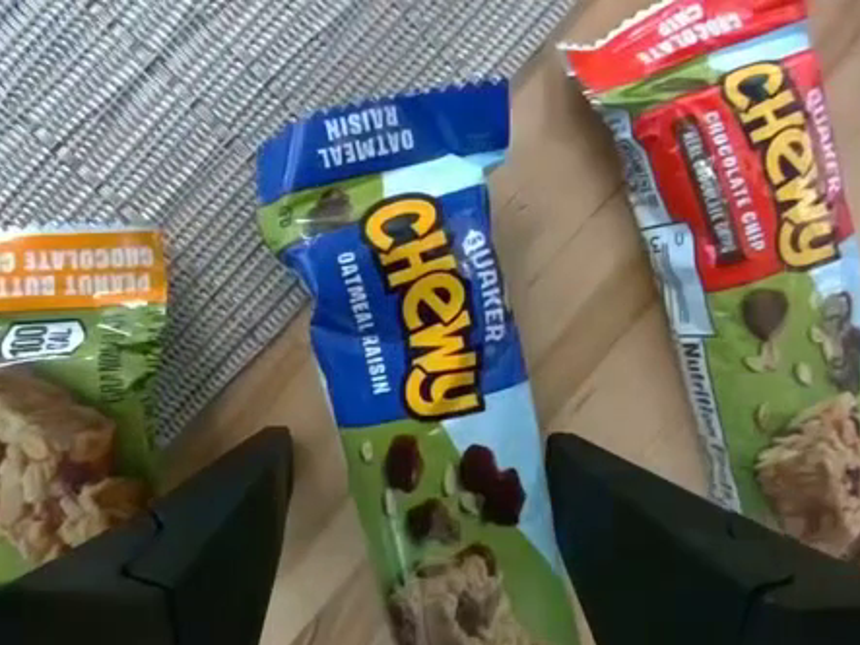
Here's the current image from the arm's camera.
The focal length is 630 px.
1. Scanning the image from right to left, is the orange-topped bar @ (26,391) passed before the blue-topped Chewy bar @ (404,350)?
No
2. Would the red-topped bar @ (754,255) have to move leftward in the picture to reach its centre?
Yes
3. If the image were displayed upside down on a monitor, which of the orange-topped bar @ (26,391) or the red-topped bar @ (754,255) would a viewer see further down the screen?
The red-topped bar
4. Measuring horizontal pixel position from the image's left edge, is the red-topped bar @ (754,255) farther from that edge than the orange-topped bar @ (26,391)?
Yes
